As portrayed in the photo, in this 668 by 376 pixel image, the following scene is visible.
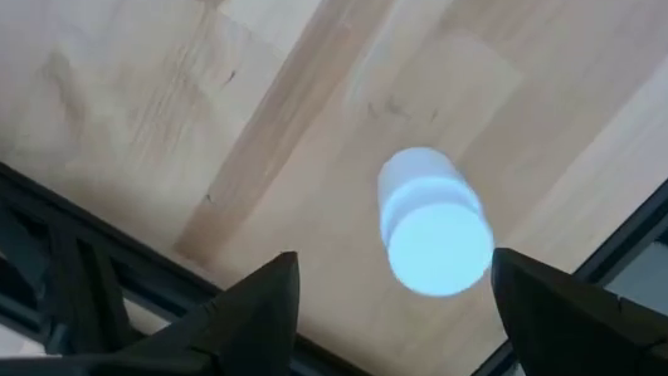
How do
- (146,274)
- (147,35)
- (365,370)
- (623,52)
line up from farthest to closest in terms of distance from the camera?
1. (365,370)
2. (146,274)
3. (147,35)
4. (623,52)

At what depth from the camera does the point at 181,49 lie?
201 mm

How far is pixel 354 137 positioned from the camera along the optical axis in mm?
207

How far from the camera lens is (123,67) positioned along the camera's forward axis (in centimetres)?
20.8

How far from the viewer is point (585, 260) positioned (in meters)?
0.215

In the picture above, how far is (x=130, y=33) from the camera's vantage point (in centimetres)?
20.1

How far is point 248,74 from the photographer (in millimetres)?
202

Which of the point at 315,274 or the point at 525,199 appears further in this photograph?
the point at 315,274

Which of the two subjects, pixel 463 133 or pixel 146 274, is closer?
pixel 463 133

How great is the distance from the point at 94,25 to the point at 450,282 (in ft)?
0.660

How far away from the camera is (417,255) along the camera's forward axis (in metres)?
0.141

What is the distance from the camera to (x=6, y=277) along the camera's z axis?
259mm

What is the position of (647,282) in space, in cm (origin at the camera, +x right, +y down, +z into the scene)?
(17.5, 5.3, 21.6)

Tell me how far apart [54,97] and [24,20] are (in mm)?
37

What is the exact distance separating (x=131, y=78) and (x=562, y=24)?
0.679 ft

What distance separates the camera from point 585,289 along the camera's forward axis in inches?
2.95

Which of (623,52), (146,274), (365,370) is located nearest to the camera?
(623,52)

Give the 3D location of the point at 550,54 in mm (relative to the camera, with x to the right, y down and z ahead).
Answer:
(99, -61, 181)

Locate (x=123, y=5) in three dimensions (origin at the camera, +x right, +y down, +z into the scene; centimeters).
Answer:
(-9.9, -8.6, 19.7)

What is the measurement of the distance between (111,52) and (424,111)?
157 millimetres

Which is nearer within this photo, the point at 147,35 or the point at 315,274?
the point at 147,35

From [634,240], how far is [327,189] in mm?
165

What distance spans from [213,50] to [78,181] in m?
0.111
